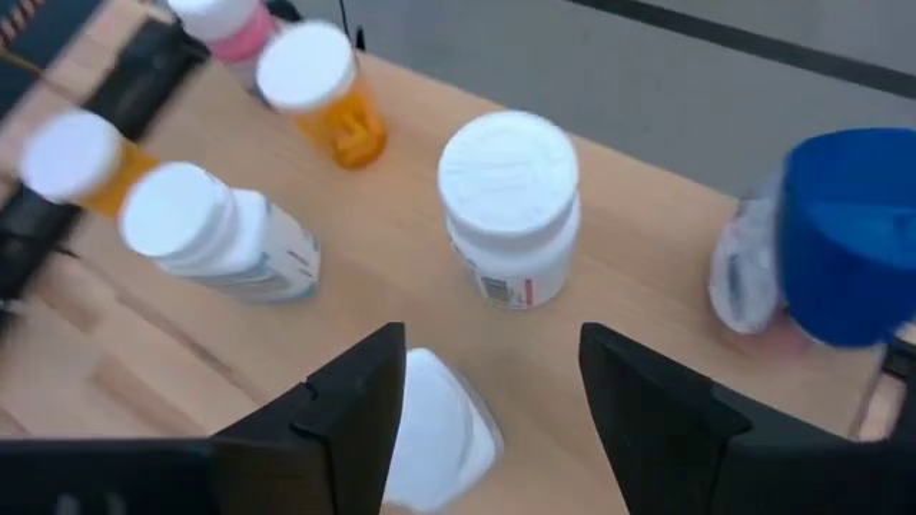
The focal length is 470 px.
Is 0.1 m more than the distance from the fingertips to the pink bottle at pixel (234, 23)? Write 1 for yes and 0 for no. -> 0
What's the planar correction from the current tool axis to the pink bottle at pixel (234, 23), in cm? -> left: 12.2 cm, up: 8.5 cm
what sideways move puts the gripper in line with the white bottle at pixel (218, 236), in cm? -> left: 10.2 cm
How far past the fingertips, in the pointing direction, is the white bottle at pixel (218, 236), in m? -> 0.074 m
